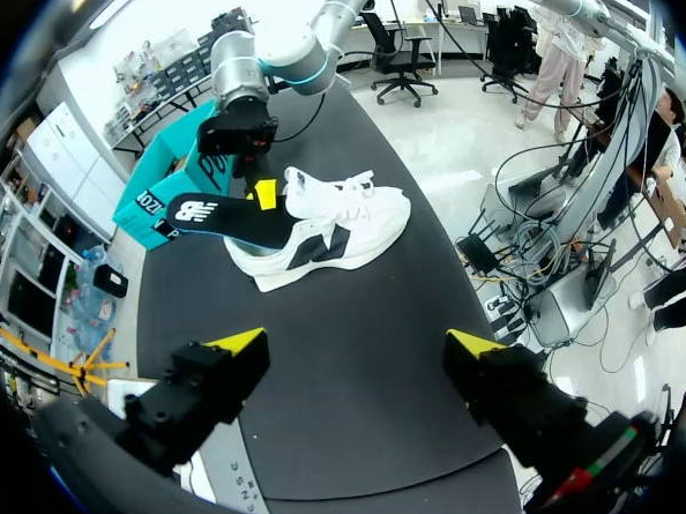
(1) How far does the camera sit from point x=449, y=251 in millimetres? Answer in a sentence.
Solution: It's roughly 366 mm from the lens.
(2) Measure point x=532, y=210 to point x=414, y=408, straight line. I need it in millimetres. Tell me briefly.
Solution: roughly 1021 mm
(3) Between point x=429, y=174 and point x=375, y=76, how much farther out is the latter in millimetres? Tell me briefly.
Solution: 907 mm.
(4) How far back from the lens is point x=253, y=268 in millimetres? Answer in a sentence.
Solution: The camera is 343 mm from point x=253, y=268.
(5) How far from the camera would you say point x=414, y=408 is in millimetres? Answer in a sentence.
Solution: The depth is 271 mm.
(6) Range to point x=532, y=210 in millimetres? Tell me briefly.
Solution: Looks like 830 mm.
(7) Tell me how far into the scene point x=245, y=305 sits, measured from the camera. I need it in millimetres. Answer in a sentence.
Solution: That's 389 mm.
